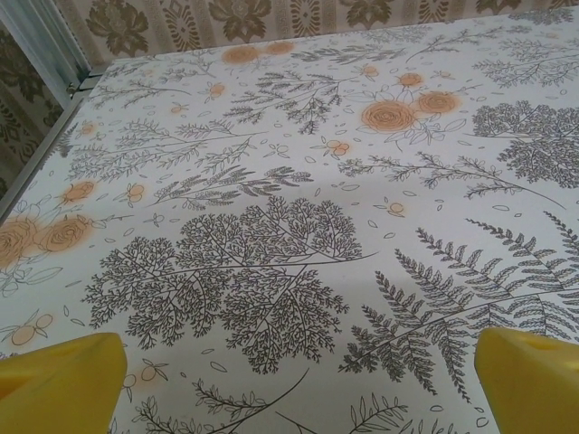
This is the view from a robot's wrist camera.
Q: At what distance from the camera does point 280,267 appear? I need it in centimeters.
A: 19.4
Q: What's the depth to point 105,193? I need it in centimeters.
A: 25.0
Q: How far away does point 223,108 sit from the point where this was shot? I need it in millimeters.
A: 304
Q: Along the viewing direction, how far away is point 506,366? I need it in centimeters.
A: 8.2
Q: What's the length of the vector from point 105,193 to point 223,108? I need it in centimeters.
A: 11.9
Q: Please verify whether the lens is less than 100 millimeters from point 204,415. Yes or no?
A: No.
